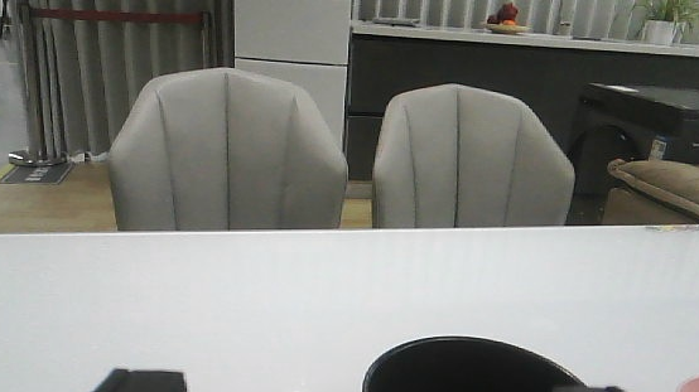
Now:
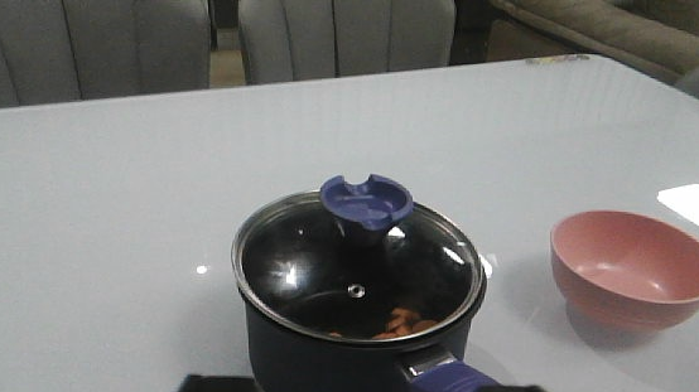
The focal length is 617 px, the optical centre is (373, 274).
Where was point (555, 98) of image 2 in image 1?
[676, 264]
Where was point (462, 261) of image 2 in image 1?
out of view
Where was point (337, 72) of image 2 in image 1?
[455, 224]
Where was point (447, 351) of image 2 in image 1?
out of view
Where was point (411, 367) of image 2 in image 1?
out of view
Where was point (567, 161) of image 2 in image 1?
[689, 325]
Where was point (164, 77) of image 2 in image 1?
[301, 217]
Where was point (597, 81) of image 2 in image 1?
out of view
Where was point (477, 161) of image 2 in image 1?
[594, 316]
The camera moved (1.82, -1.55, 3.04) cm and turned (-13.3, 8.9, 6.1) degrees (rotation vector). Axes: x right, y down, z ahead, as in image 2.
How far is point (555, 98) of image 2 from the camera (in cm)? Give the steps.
In image 1: (676, 264)
Lens distortion: small
Corrected for the turn = (676, 264) rotated by (13.3, -8.9, -6.1) degrees = (563, 96)
Parallax in x = 563 − 555 = 8 px, too small to triangulate
Estimated depth ≈ 97.3 cm
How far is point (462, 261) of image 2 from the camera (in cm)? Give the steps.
In image 1: out of view, so can't triangulate
Estimated depth ≈ 42.3 cm
